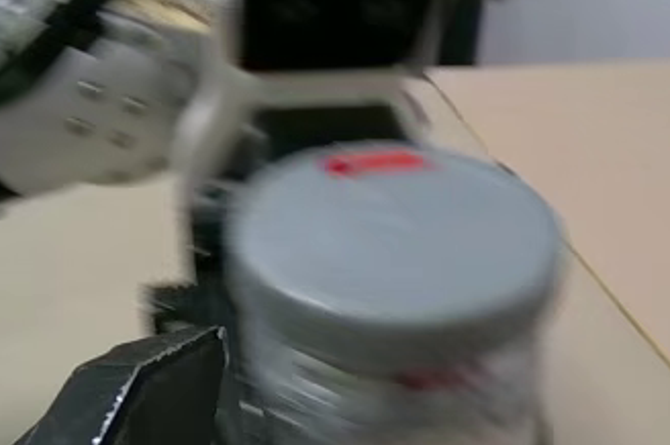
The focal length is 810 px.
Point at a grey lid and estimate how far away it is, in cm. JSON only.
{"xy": [393, 215], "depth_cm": 12.3}
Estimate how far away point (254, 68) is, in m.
0.170
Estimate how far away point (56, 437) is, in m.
0.068
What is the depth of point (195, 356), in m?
0.089
